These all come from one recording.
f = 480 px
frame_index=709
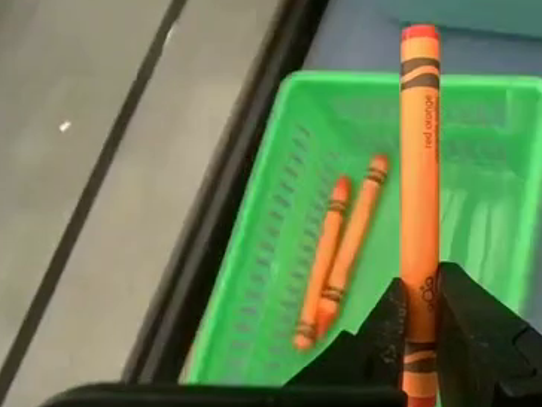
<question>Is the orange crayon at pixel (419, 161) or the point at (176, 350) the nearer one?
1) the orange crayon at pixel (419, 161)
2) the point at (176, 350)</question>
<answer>1</answer>
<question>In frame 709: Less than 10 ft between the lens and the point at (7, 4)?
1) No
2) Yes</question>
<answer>2</answer>
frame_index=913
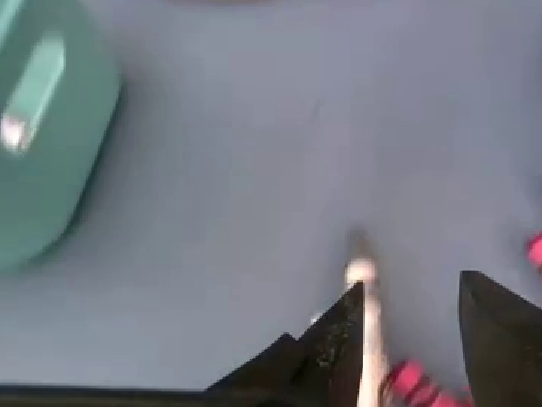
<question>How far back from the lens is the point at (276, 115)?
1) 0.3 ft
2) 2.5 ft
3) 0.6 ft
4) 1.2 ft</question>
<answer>3</answer>
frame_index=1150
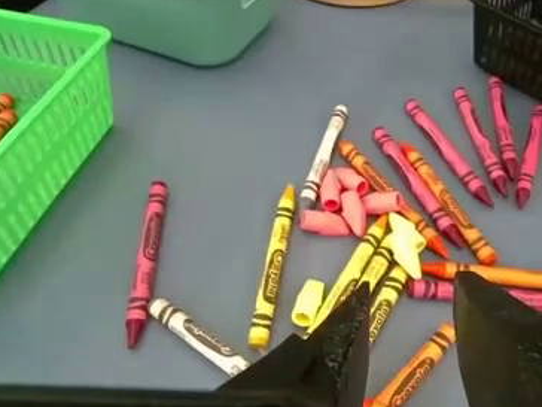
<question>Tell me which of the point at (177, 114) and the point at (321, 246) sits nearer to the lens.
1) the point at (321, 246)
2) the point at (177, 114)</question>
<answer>1</answer>
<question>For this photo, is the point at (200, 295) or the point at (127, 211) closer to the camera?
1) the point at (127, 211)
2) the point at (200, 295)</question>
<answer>2</answer>
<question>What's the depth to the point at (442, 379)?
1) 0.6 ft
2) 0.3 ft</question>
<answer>1</answer>
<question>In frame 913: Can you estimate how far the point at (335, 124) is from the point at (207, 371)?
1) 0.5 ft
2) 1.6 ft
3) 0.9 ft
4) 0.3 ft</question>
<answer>4</answer>
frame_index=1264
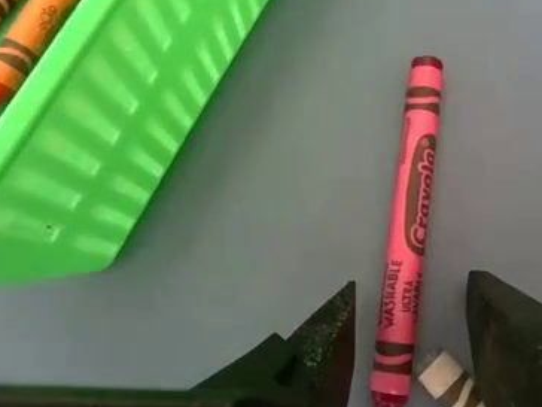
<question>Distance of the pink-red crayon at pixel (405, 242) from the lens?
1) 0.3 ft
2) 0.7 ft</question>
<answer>1</answer>
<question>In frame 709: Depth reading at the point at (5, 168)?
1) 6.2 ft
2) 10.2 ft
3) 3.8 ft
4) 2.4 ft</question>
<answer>1</answer>
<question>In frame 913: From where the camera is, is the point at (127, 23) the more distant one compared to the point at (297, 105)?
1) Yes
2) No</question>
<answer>1</answer>
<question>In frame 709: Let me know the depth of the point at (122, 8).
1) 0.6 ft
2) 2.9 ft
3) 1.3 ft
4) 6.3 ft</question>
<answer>4</answer>
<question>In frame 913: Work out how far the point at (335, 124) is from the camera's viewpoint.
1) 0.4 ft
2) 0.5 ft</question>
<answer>2</answer>
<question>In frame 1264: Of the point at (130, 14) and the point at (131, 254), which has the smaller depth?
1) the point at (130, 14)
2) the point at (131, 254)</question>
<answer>1</answer>
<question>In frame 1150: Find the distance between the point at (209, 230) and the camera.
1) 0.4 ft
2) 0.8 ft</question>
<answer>2</answer>
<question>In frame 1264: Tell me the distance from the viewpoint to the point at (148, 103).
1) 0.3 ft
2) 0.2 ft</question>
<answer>1</answer>
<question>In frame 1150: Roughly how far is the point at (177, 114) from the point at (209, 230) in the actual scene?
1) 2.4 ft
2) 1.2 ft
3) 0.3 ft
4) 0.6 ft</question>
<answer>3</answer>
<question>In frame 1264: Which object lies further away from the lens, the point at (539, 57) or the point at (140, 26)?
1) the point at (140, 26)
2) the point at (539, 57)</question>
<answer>2</answer>
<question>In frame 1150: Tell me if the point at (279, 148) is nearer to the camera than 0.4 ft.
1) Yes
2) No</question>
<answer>2</answer>
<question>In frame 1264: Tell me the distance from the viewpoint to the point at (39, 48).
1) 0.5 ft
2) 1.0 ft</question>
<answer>1</answer>
